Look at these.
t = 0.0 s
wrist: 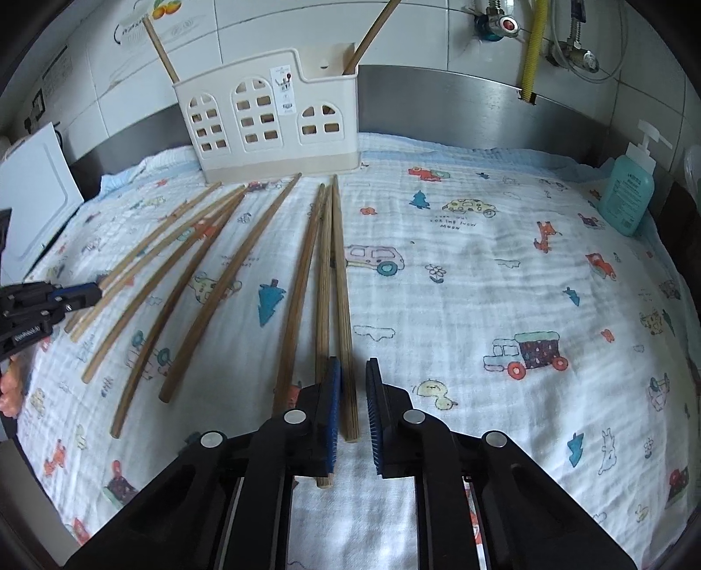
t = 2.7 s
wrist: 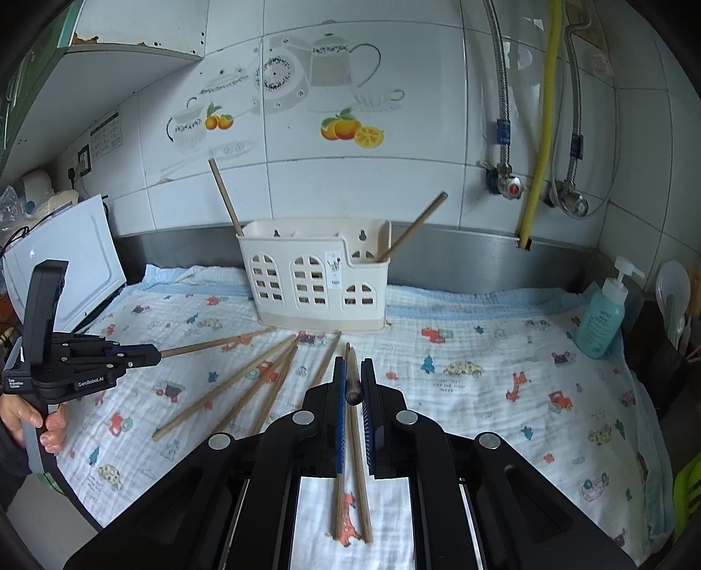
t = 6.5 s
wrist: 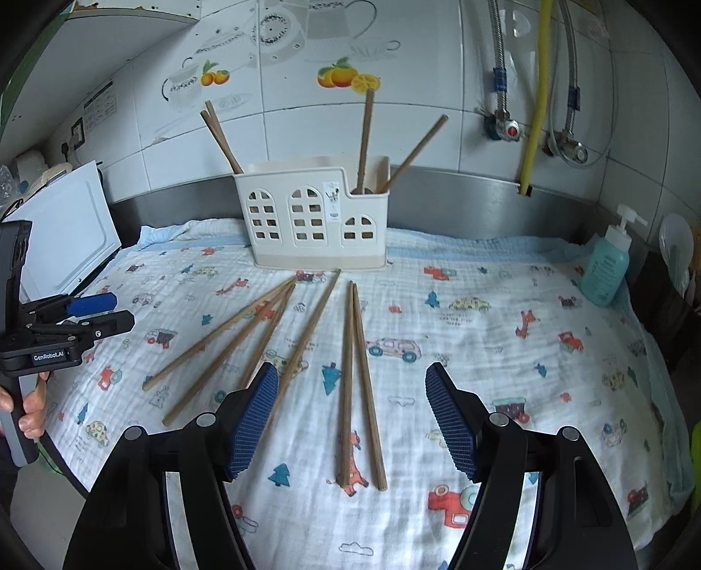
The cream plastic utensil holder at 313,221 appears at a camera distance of 31.8 centimetres.
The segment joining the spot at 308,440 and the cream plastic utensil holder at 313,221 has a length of 24.3 centimetres.
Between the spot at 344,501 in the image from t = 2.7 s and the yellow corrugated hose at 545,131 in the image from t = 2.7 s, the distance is 52.9 centimetres.
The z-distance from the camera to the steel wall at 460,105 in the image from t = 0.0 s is 27.6 centimetres.
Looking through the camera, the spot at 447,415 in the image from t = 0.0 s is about 11.1 centimetres away.
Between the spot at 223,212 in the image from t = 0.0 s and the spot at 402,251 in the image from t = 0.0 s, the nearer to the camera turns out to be the spot at 402,251 in the image from t = 0.0 s.
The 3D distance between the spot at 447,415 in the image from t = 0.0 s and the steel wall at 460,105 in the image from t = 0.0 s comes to 37.4 centimetres.
